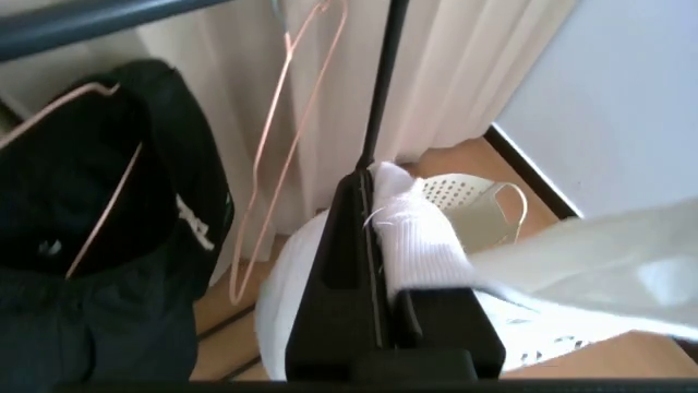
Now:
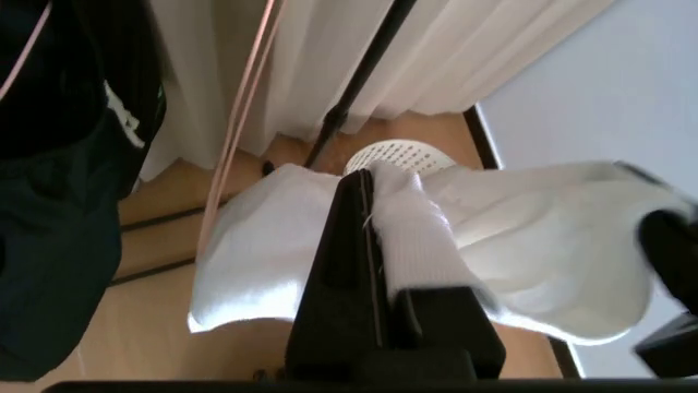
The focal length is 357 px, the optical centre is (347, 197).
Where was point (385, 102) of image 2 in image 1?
[403, 147]
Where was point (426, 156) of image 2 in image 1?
[462, 185]
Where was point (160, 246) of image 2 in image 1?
[237, 344]
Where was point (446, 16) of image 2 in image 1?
[434, 56]
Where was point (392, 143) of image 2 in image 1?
[425, 183]
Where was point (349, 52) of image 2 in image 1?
[359, 114]
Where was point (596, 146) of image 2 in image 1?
[628, 121]
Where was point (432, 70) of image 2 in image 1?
[438, 106]
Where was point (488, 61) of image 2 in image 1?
[487, 81]
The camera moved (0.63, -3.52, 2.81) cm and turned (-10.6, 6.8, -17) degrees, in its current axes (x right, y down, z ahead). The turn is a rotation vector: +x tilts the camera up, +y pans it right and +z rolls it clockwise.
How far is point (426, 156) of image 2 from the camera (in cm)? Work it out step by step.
In image 1: (462, 185)
Lens distortion: small
Without the rotation = (462, 185) rotated by (10.6, -6.8, 17) degrees = (427, 148)
Shift in y = 148 - 156 = -8 px, too small to triangulate
Depth by eye ≈ 124.9 cm
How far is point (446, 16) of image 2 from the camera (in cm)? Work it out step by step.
In image 1: (434, 56)
Lens distortion: small
Without the rotation = (434, 56) rotated by (10.6, -6.8, 17) degrees = (446, 8)
Shift in y = 8 - 16 = -8 px, too small to triangulate
Depth by eye ≈ 88.2 cm
